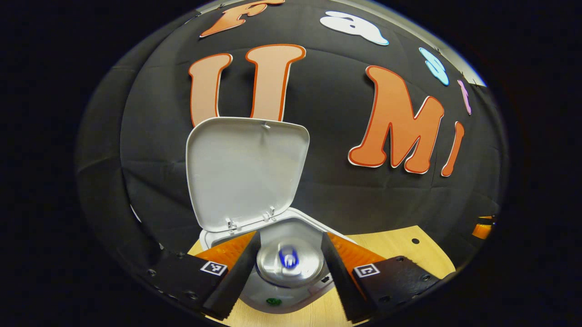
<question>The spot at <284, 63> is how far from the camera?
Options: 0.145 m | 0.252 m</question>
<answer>0.252 m</answer>
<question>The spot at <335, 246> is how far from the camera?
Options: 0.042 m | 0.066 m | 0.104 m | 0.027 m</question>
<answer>0.104 m</answer>
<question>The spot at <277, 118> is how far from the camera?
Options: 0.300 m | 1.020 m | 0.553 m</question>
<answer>0.300 m</answer>
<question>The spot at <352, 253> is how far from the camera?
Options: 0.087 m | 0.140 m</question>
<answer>0.087 m</answer>
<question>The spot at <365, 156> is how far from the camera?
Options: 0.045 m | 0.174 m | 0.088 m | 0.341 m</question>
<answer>0.341 m</answer>
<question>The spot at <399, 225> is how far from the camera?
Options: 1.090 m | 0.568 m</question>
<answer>0.568 m</answer>
